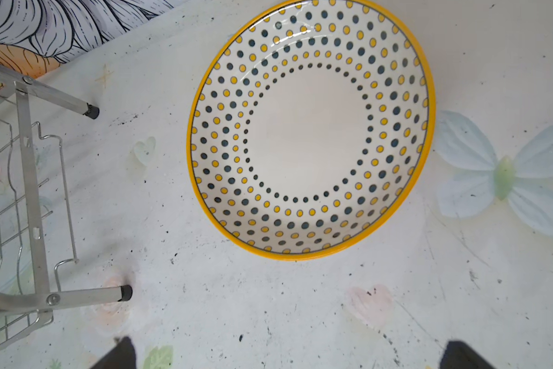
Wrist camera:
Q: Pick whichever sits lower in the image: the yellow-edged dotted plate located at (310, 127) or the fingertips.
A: the fingertips
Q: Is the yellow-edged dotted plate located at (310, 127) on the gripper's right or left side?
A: right
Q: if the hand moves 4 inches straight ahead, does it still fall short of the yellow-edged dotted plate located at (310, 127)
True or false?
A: true
